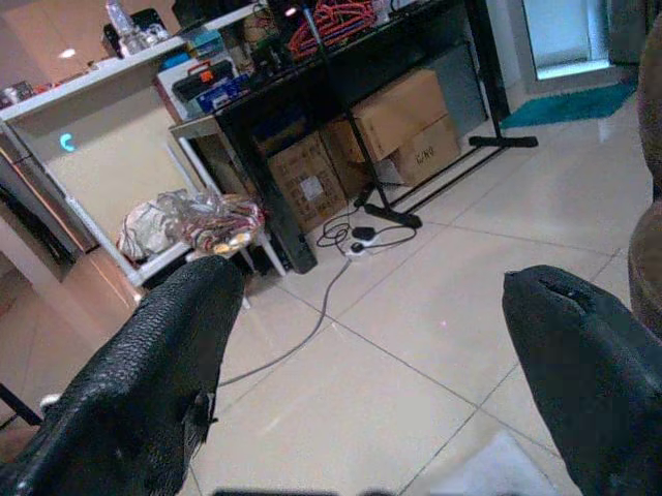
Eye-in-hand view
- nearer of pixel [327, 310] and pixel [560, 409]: pixel [560, 409]
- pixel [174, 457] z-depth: 6.7 cm
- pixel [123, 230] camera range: 171.3 cm
